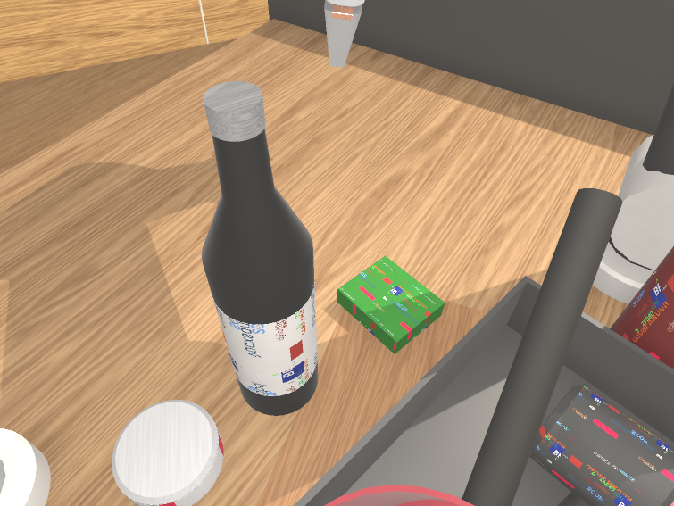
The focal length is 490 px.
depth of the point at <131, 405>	45.4 centimetres.
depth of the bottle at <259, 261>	30.2 centimetres.
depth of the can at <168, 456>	38.9 centimetres.
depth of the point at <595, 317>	52.7 centimetres.
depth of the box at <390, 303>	50.5 centimetres.
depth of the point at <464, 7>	79.0 centimetres.
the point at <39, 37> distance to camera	232.9 centimetres.
